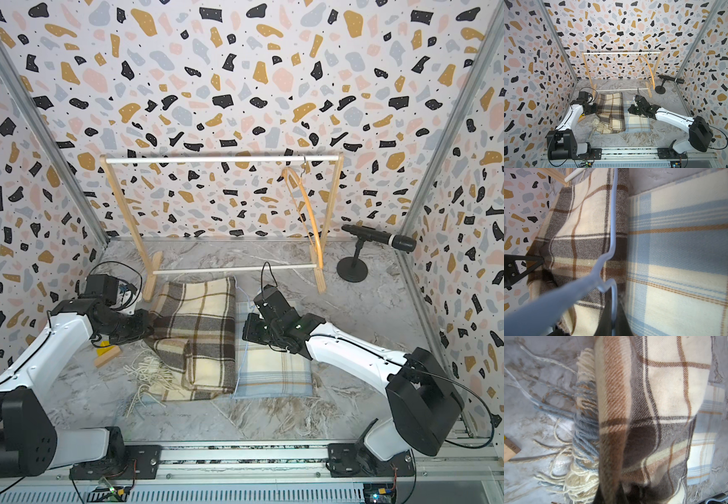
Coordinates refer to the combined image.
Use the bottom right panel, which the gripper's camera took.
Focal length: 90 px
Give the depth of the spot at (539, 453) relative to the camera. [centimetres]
Approximately 14.8 centimetres.

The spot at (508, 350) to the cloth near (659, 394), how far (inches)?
8.1 inches or so.

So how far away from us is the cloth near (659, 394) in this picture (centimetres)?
Maybe 12.1 centimetres.

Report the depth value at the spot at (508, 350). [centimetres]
The depth is 12.2 centimetres.

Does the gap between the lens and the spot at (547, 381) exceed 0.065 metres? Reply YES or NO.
YES.

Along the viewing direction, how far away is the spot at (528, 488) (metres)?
The spot at (528, 488) sits about 0.146 metres away.

